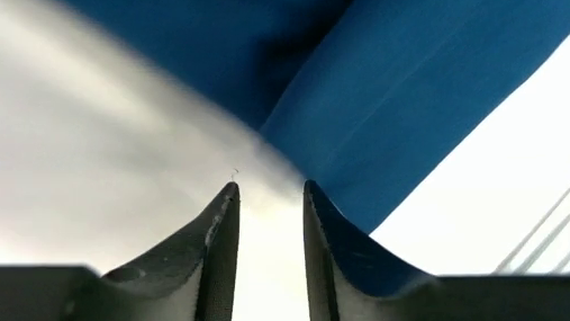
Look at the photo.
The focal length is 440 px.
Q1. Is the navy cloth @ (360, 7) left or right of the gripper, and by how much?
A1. It's 3.0 cm right.

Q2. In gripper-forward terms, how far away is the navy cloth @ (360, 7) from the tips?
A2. Around 4.2 cm to go.

